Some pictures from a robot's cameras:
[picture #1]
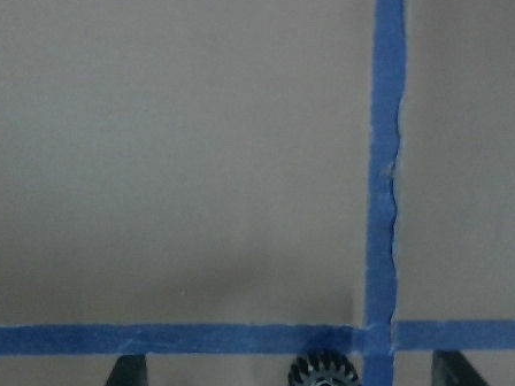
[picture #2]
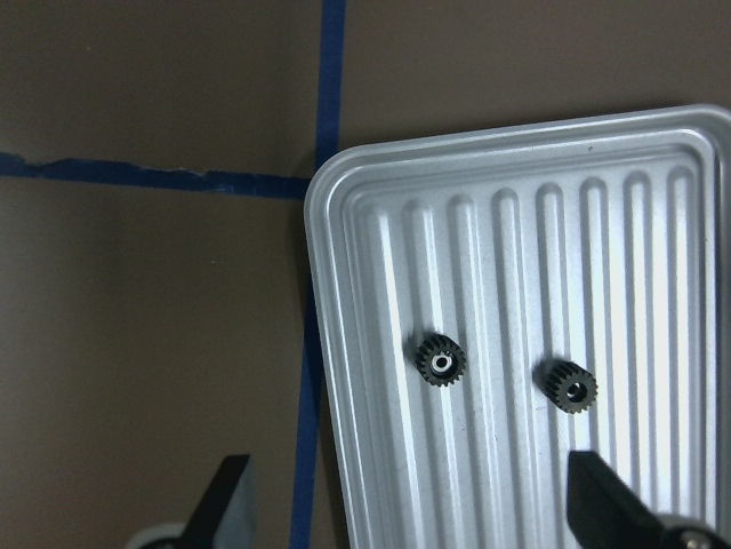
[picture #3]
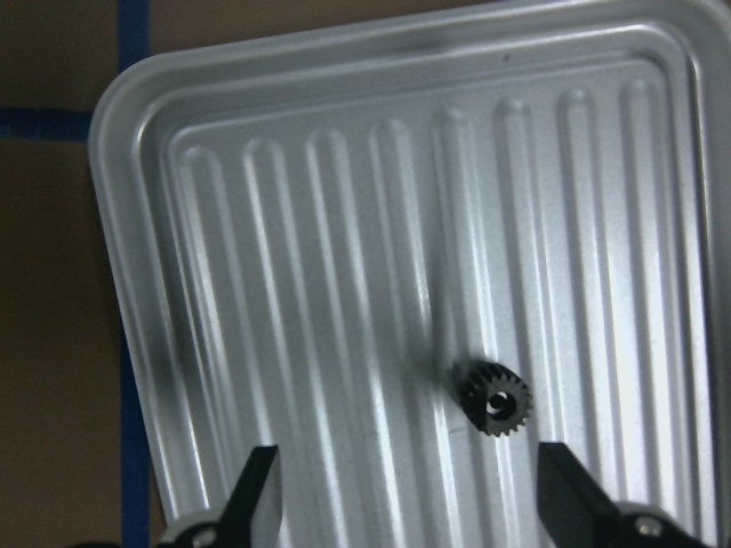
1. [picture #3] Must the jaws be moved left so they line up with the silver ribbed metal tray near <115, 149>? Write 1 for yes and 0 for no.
1
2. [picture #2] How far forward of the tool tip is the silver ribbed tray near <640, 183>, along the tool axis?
9.4 cm
